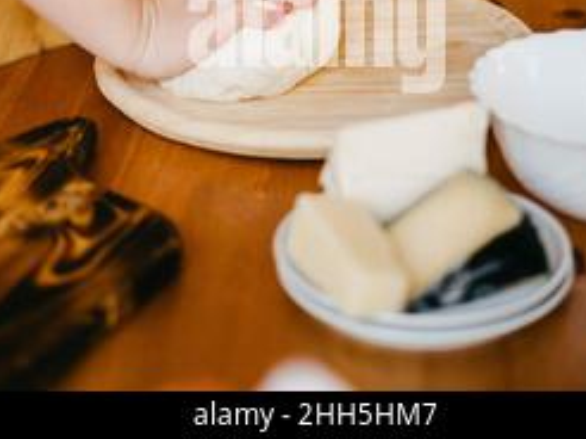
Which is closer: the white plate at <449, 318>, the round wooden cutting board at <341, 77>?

The white plate.

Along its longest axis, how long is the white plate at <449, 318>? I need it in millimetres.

About 170 millimetres.

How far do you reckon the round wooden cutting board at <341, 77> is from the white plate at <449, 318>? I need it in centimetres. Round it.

About 40 centimetres.

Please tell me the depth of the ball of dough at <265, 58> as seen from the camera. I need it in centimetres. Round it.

About 162 centimetres.

